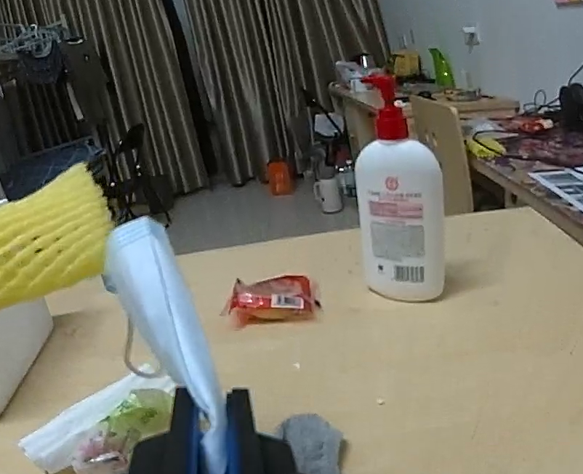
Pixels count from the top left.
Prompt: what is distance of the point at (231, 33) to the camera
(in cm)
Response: 325.3 centimetres.

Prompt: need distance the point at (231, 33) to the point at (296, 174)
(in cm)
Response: 126.0 centimetres.

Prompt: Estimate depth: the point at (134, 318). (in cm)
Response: 13.2 centimetres.

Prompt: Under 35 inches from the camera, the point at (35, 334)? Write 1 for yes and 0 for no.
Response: 1

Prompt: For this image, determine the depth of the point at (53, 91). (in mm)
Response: 3381 millimetres.

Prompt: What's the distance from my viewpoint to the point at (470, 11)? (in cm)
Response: 173.0 centimetres.

